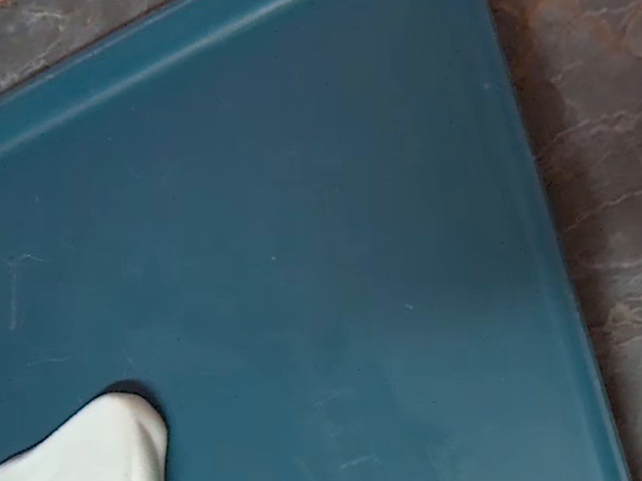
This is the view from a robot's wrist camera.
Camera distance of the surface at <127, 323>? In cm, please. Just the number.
25.0
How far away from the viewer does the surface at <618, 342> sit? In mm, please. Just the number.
167
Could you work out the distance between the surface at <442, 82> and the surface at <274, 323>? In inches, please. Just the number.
3.3
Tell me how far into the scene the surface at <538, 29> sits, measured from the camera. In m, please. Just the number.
0.186
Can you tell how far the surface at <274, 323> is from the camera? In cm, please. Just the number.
22.1
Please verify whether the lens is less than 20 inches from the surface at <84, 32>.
Yep.
